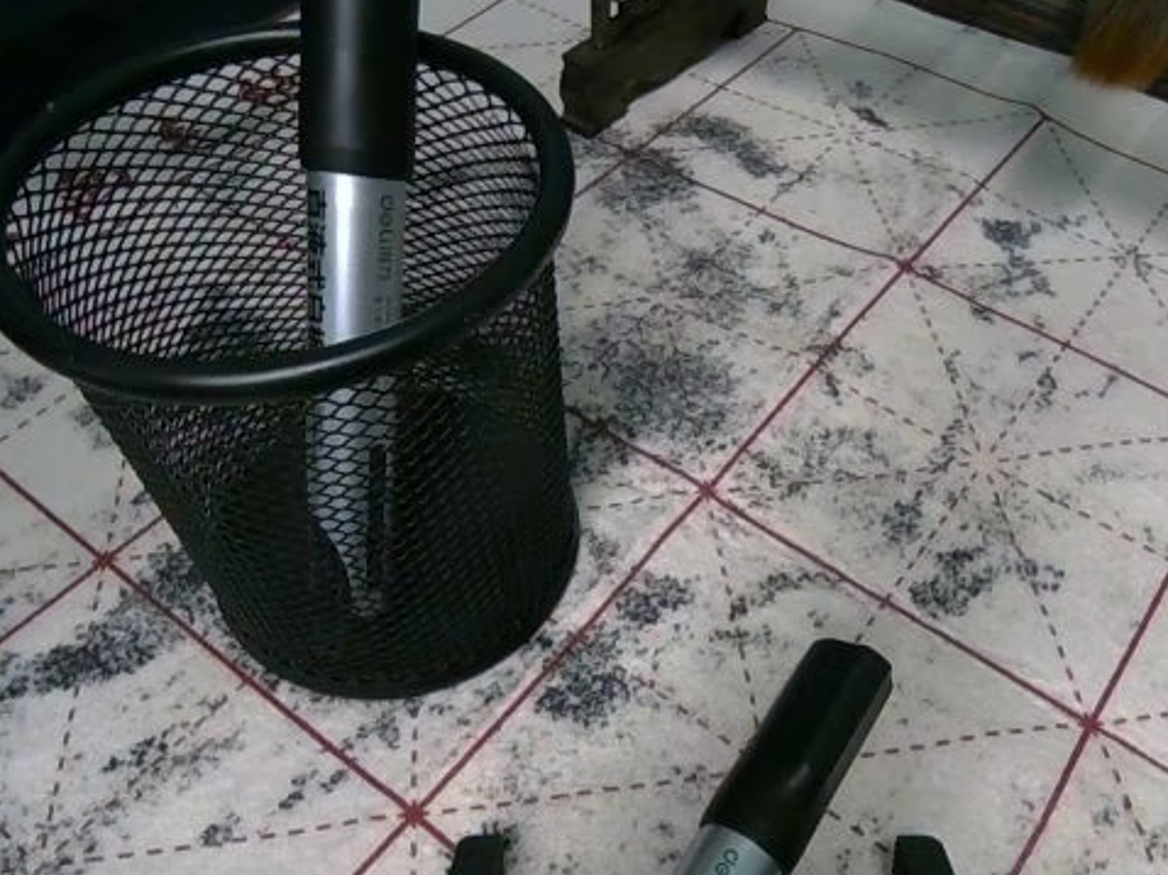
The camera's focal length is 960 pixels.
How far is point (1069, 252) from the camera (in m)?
0.285
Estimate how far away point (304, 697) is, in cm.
20.4
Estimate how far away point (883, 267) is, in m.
0.280
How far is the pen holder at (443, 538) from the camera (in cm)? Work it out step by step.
Physical size ~ 12.7 cm
Edge pixels: (148, 54), (564, 592)
Size in pixels = sqrt((564 - 148)**2 + (592 - 54)**2) = 680 px
Distance = focal length * physical size / size in pixels = 960 * 12.7 / 680 = 17.9 cm
